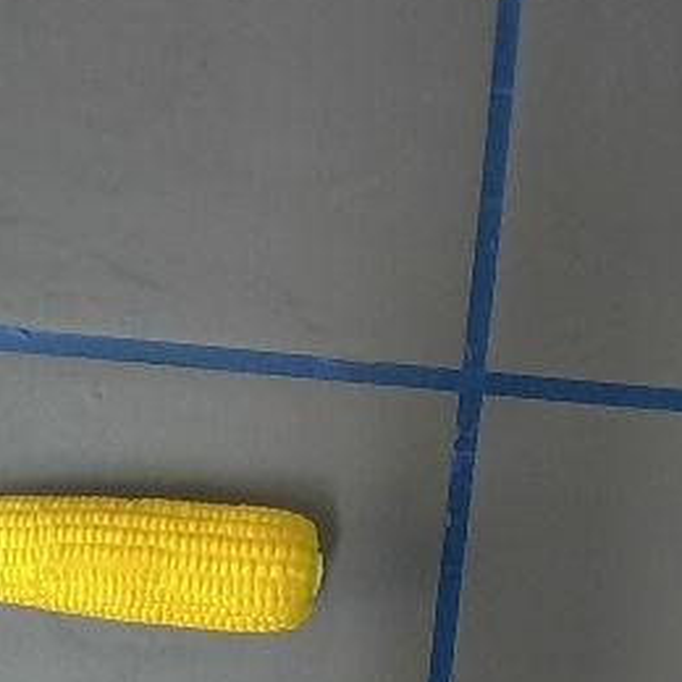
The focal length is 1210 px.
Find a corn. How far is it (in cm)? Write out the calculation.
Location: (184, 565)
Endpoints: (89, 614), (99, 497)
Size in pixels = √((99 - 89)² + (614 - 497)²) = 117 px
Actual size ≈ 4.7 cm
Distance = focal length · actual size / size in pixels = 1210 · 4.7 / 117 = 48.6 cm
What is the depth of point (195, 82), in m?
0.498
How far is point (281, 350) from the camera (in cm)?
51.2
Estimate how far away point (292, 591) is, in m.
0.478
